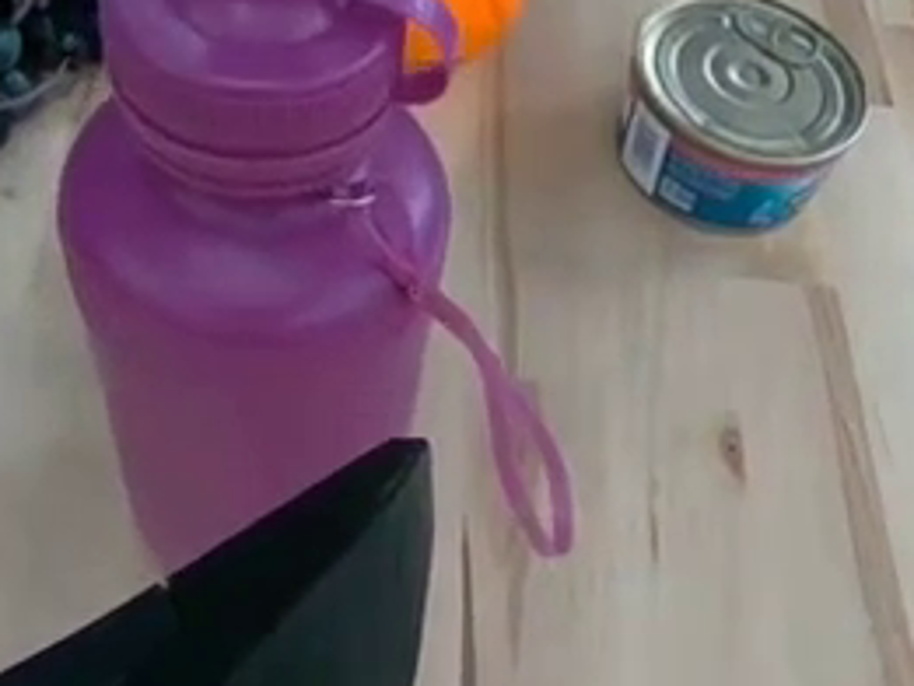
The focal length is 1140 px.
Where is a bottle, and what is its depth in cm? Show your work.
Position in the image: (246, 260)
Edges: (72, 277), (447, 187)
Apparent span = sqrt((447 - 72)**2 + (277 - 187)**2) = 386 px
Real span ~ 6.8 cm
Depth = focal length * real span / apparent span = 1140 * 6.8 / 386 = 20.1 cm
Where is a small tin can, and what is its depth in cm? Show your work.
Position in the image: (744, 113)
Edges: (629, 94), (861, 129)
Apparent span = sqrt((861 - 629)**2 + (129 - 94)**2) = 235 px
Real span ~ 8.2 cm
Depth = focal length * real span / apparent span = 1140 * 8.2 / 235 = 39.8 cm
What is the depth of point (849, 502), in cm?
35.8
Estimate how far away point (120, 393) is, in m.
0.221
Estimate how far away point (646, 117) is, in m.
0.392
